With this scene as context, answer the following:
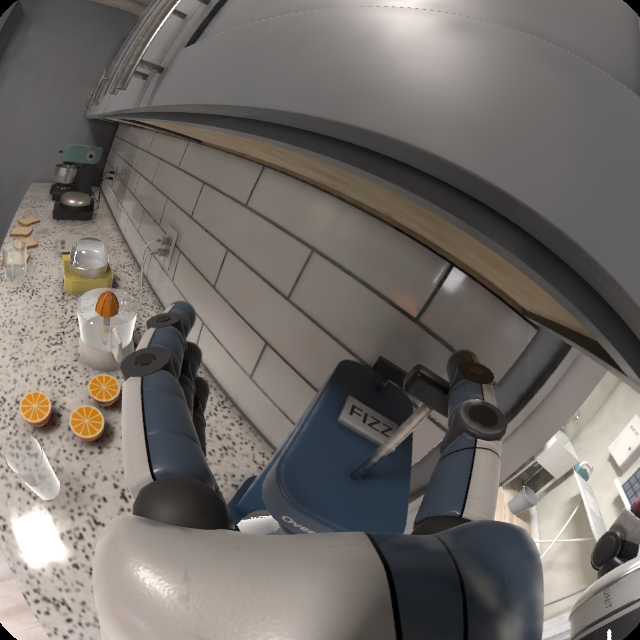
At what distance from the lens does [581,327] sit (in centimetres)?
10.0

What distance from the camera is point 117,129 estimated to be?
1.262 metres

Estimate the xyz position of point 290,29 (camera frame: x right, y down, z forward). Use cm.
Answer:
(-1.4, -13.8, 7.1)

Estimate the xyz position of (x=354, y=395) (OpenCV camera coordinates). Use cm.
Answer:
(3.6, 7.8, 26.5)

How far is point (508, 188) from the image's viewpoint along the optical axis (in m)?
0.048

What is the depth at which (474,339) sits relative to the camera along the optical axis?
0.328 meters

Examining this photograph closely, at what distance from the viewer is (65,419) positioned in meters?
0.333

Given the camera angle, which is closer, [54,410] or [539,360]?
[539,360]

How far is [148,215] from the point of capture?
2.706 feet

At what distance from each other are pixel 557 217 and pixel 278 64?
0.120 meters

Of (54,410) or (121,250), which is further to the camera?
(121,250)

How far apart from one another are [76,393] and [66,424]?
0.279 ft

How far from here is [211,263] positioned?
611 millimetres

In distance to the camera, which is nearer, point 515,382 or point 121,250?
point 515,382

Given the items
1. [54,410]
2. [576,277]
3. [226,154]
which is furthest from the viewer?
[226,154]

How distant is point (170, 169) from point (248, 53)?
882mm

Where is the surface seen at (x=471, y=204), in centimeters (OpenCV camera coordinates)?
(4.9, -3.7, 7.1)

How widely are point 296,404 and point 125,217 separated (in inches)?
48.64

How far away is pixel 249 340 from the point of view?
56.3 cm

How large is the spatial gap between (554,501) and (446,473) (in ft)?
11.989

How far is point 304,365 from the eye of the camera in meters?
0.490

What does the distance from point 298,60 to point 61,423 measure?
0.645 m

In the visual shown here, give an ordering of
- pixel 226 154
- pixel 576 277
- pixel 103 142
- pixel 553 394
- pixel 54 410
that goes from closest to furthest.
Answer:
pixel 576 277, pixel 553 394, pixel 54 410, pixel 226 154, pixel 103 142
